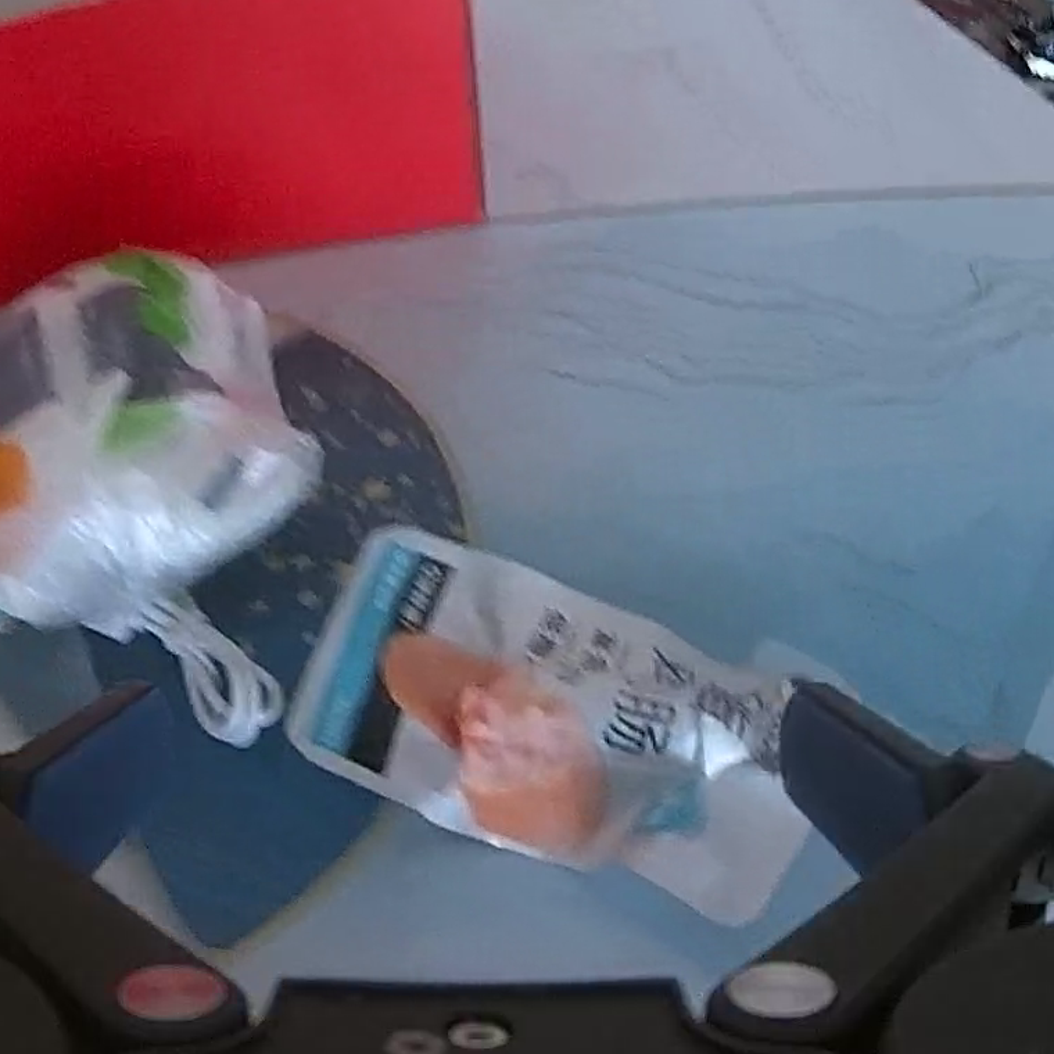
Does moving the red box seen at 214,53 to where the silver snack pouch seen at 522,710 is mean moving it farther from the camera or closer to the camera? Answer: Closer
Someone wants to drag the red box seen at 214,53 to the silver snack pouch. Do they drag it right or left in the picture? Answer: Right
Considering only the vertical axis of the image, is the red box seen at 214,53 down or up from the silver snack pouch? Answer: Up
